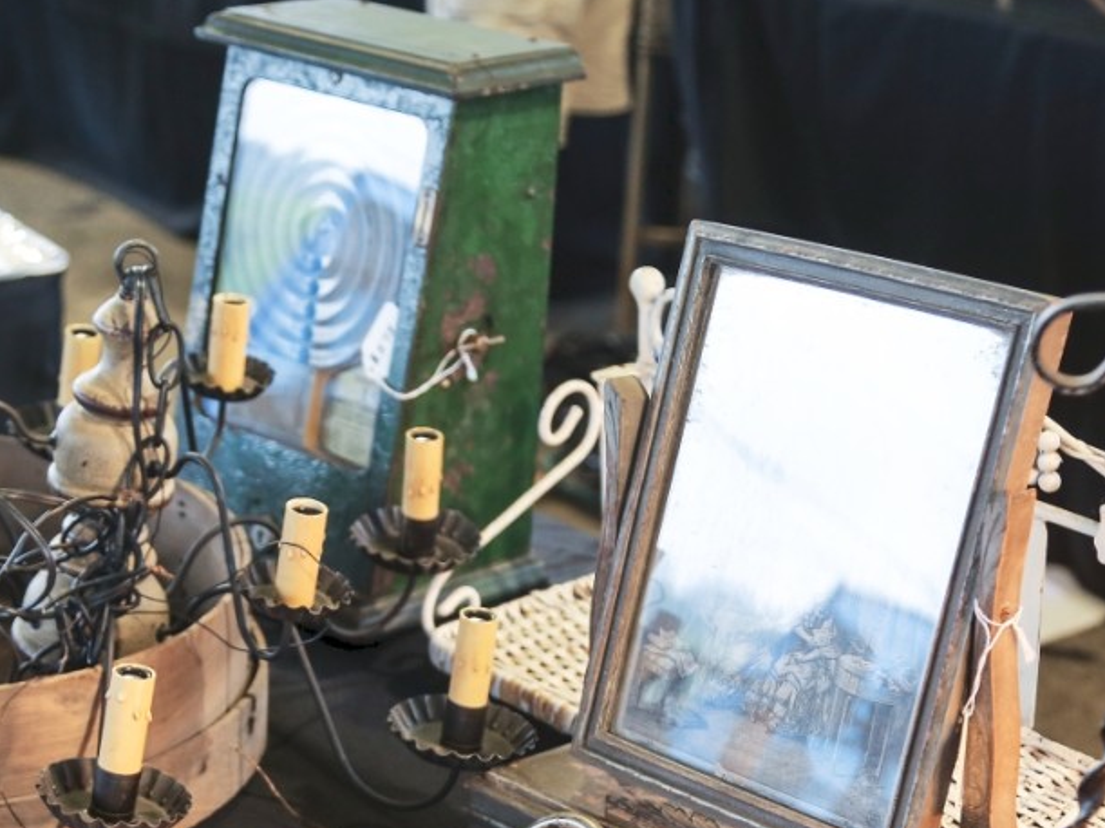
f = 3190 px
Range to the mirror glass @ (809, 545) in m?
Approx. 1.65 meters.
Seen from the camera, which is farther off, point (498, 451) or the white candle sleeve @ (127, 720)?
Point (498, 451).
Point (708, 611) closer than 2.2 meters to the lens?
Yes.
distance camera point (776, 792)
Give it in m.
Approx. 1.66 meters.
How far from the camera would you say point (805, 695) is in m?
Approx. 1.65 meters.
